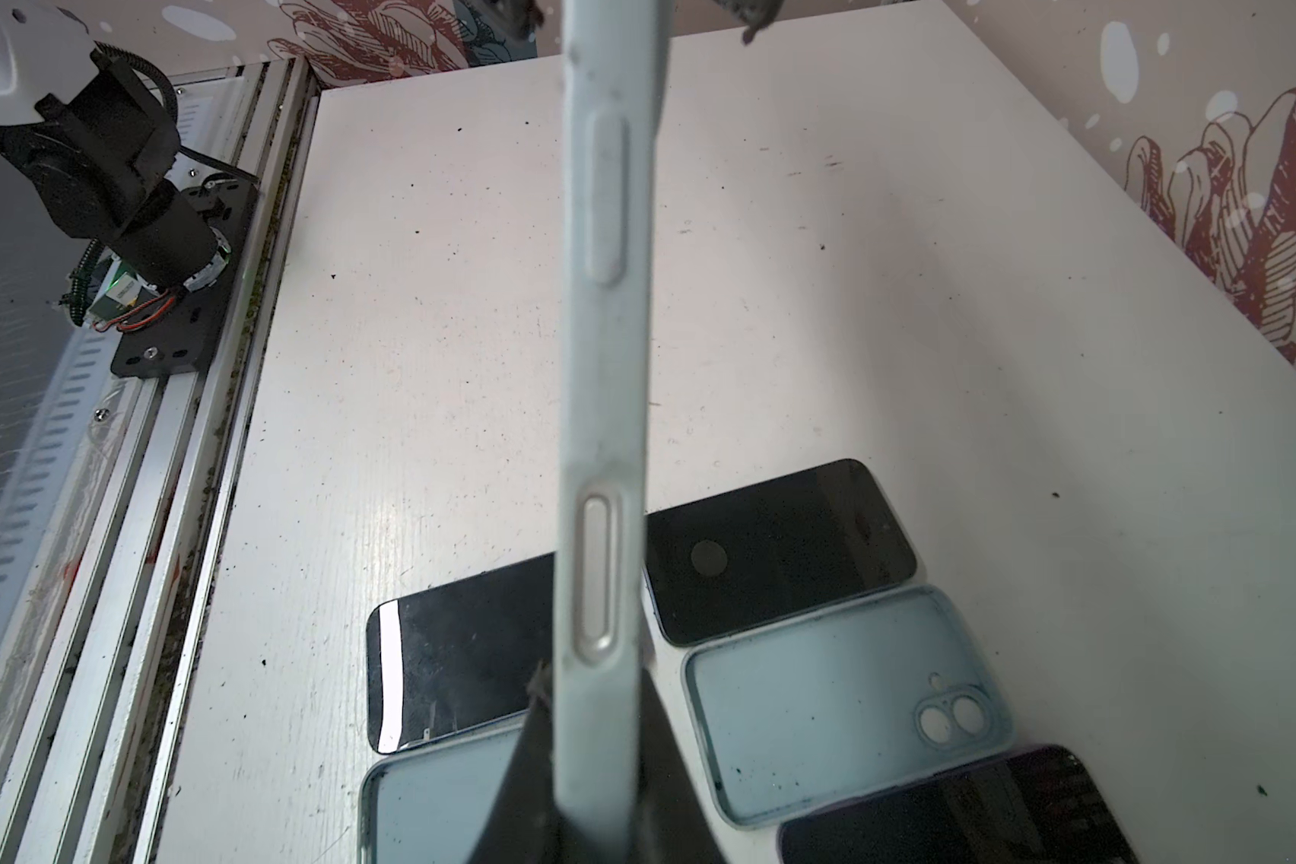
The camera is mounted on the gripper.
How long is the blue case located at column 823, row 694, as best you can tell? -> around 15 centimetres
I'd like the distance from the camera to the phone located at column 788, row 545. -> around 29 centimetres
